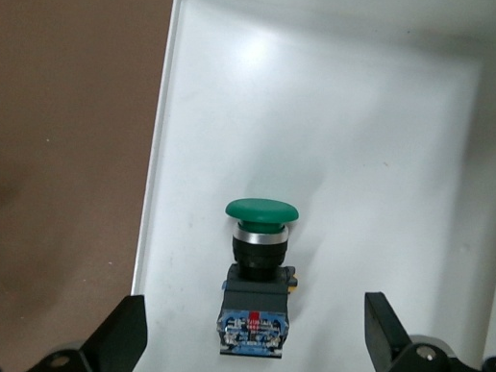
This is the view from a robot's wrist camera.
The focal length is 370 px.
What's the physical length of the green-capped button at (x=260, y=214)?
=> 3.4 centimeters
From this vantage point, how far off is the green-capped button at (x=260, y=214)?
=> 18.1 centimeters
